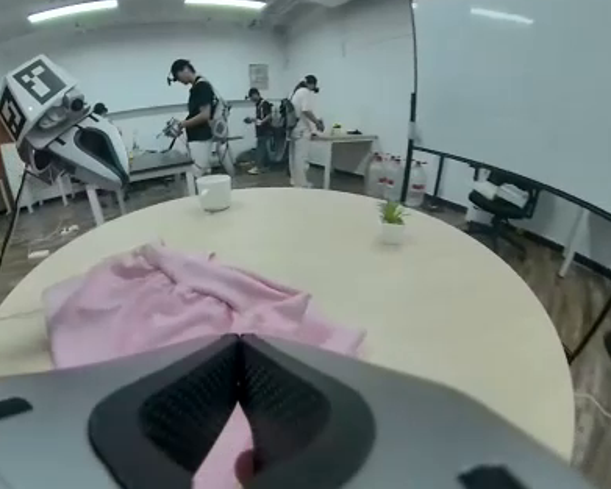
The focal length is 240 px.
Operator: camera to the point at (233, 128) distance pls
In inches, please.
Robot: Approximately 175.1 inches.
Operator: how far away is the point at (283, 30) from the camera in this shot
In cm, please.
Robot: Around 406.3 centimetres.
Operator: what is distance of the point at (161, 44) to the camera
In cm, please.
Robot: About 289.3 centimetres from the camera.
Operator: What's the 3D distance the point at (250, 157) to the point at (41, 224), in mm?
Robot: roughly 4135 millimetres
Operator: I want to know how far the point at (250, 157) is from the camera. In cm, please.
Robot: 480.4 centimetres from the camera.
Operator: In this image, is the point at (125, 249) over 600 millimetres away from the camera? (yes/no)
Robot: No
